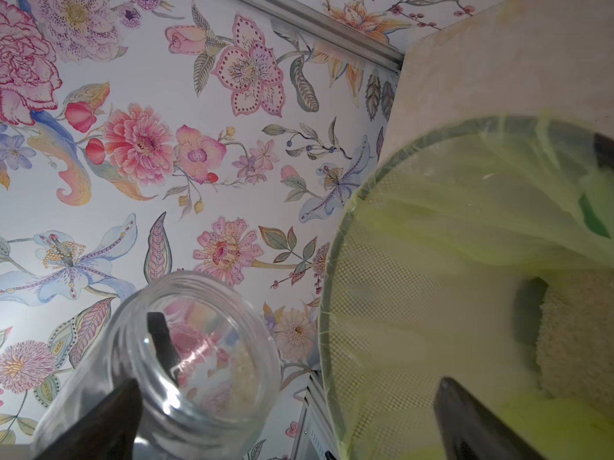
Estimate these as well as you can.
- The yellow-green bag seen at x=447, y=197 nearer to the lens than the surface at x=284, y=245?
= Yes
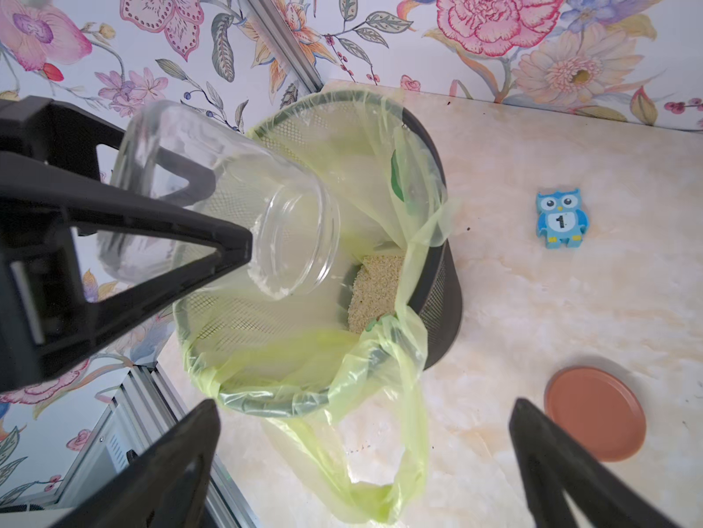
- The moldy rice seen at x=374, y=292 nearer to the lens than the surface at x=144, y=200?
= No
